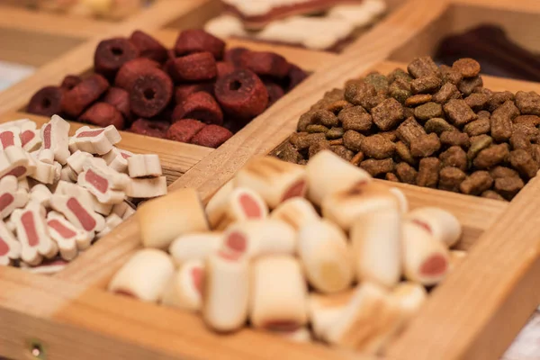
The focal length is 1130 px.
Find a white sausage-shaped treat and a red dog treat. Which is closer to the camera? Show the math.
White sausage-shaped treat: pixel (378, 247), depth ≈ 49.4 cm
Red dog treat: pixel (241, 94), depth ≈ 70.0 cm
Depths: 49.4 < 70.0
Answer: white sausage-shaped treat
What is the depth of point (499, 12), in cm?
88.8
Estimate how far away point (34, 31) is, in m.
0.916
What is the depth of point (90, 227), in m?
0.580
